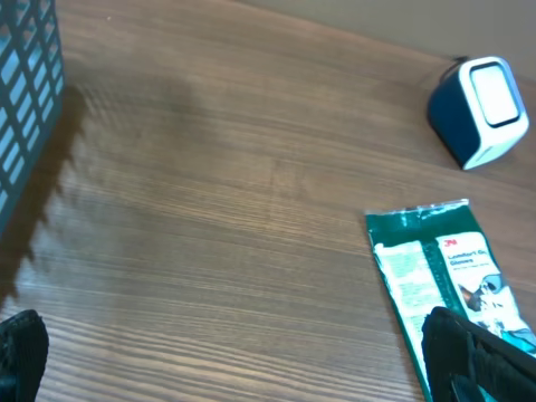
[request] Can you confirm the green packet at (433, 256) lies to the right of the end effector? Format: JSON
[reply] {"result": true}
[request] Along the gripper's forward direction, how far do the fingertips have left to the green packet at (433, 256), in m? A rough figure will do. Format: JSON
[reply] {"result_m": 0.26}
